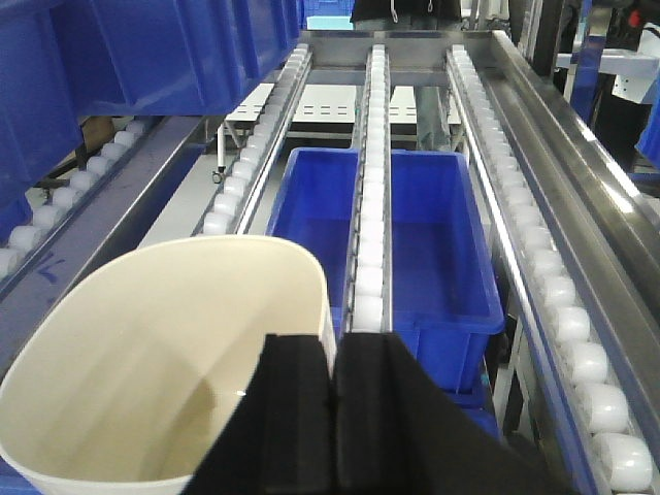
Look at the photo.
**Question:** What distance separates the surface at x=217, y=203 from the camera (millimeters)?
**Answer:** 522 millimeters

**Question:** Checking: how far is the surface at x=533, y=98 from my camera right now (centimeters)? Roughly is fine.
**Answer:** 73 centimeters

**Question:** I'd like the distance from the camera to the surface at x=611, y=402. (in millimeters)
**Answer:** 320 millimeters

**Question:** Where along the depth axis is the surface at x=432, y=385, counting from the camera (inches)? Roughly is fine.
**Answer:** 3 inches

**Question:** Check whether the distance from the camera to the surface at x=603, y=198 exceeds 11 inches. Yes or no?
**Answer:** yes

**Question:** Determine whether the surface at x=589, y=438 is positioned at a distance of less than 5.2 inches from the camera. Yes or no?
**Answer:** no

